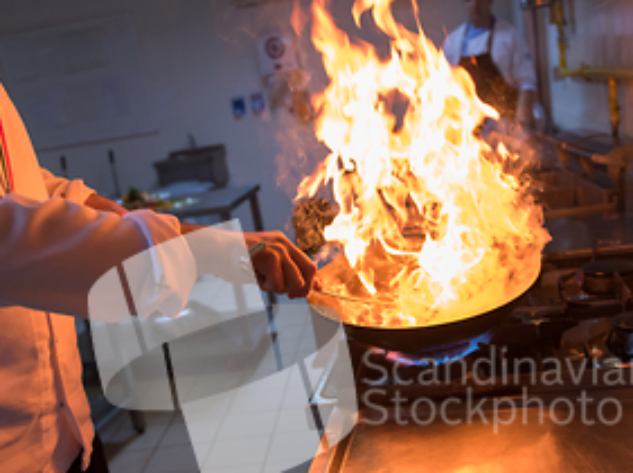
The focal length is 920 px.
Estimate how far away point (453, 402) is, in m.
1.24
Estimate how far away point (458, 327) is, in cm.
114.0
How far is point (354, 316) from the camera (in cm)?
122.5
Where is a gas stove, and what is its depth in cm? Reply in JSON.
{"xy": [604, 329], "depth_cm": 138.1}
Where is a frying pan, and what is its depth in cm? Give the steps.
Position in the image: (431, 329)
Opposite edges: (314, 318), (537, 278)
Size in the image = sqrt((537 - 314)**2 + (318 - 278)**2) = 227 px
True size ~ 28.3 cm
Distance from the camera = focal length * true size / size in the image = 920 * 28.3 / 227 = 114.7 cm
